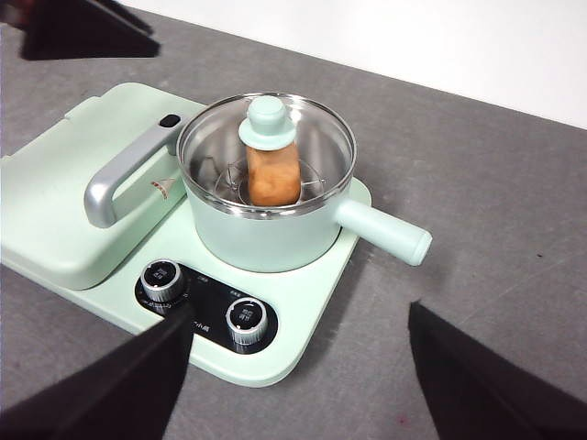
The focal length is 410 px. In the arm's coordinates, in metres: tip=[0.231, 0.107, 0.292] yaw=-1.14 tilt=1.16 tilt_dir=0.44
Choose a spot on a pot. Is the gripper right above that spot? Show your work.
Pot: at (276, 234)
Spot straight below the gripper: below the picture
Error right in the picture ~ -0.023 m
Error up in the picture ~ 0.167 m
Picture right, in the arm's axes = (cos(yaw), sin(yaw)) = (cos(-1.14), sin(-1.14)) = (0.418, -0.909)
Picture up, in the arm's axes = (-sin(yaw), cos(yaw)) = (0.909, 0.418)
Move = error right * picture right + error up * picture up = -0.023 * (0.418, -0.909) + 0.167 * (0.909, 0.418) = (0.142, 0.091) m
Target = tip + move = (0.231, 0.107) + (0.142, 0.091) = (0.373, 0.198) m
Distance to move = sqrt(0.142**2 + 0.091**2) = 0.169 m
Lined up (within 0.02 m)? 0.169 >= 0.02, so no
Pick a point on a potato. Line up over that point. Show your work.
Potato: at (273, 173)
Spot straight below the gripper: below the picture
Error right in the picture ~ -0.026 m
Error up in the picture ~ 0.217 m
Picture right, in the arm's axes = (cos(yaw), sin(yaw)) = (cos(-1.14), sin(-1.14)) = (0.418, -0.909)
Picture up, in the arm's axes = (-sin(yaw), cos(yaw)) = (0.909, 0.418)
Move = error right * picture right + error up * picture up = -0.026 * (0.418, -0.909) + 0.217 * (0.909, 0.418) = (0.186, 0.114) m
Target = tip + move = (0.231, 0.107) + (0.186, 0.114) = (0.417, 0.221) m
Distance to move = sqrt(0.186**2 + 0.114**2) = 0.218 m
Lined up to begin with (within 0.02 m)? 0.218 >= 0.02, so no
